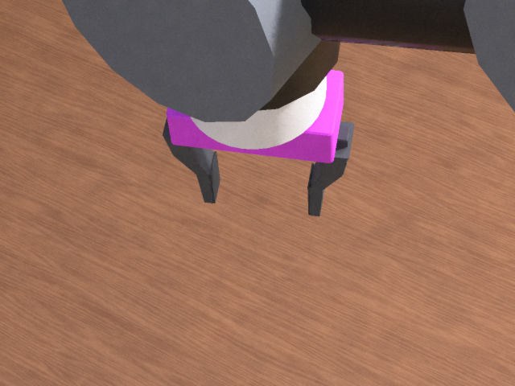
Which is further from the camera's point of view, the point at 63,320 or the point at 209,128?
the point at 63,320

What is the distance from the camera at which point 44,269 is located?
224.5cm

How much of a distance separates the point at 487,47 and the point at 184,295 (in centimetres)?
171.3

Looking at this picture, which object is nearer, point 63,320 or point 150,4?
point 150,4

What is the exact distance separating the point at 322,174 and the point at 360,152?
162.3 centimetres

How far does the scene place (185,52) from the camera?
54.9 centimetres

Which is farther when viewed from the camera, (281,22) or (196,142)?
(196,142)

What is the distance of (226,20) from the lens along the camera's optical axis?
519 mm

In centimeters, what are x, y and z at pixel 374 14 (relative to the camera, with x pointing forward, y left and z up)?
(51.2, -4.2, 6.4)

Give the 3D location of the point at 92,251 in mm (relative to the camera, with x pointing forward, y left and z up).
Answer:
(2257, 261, -93)

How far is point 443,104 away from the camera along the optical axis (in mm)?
2366

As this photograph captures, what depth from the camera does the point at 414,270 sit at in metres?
2.15

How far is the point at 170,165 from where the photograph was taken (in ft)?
7.74

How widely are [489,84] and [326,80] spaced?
69.11 inches

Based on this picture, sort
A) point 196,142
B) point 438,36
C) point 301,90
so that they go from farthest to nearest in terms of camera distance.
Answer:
point 196,142
point 301,90
point 438,36

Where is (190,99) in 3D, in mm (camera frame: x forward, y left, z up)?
(570, 27, 38)

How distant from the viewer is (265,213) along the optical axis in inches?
89.01

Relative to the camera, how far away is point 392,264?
7.083 ft

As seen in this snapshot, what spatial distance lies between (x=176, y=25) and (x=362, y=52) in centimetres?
195.7

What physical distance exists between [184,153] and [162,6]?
17.9 centimetres

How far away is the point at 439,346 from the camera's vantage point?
2.05 m

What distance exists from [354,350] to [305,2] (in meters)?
1.57

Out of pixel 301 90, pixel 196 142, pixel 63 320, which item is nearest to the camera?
pixel 301 90
